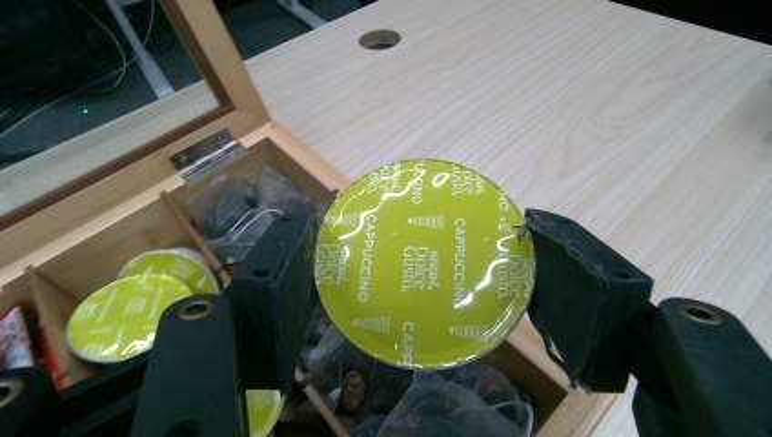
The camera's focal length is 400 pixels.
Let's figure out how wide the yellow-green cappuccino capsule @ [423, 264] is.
48 mm
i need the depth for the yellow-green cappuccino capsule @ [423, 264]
84 mm
